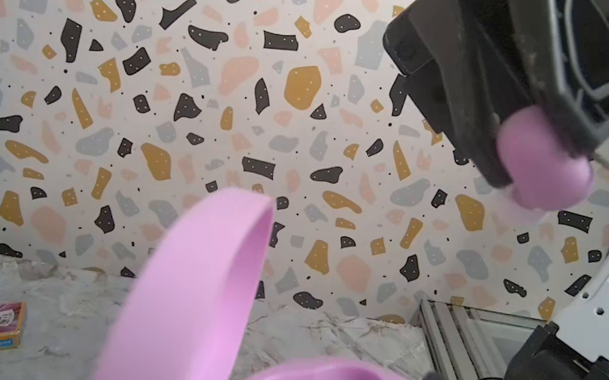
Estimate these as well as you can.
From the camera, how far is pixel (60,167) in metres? Its depth is about 0.699 m.
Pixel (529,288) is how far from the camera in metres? Roughly 0.704 m from the viewpoint.
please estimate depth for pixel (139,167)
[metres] 0.691 m, roughly.
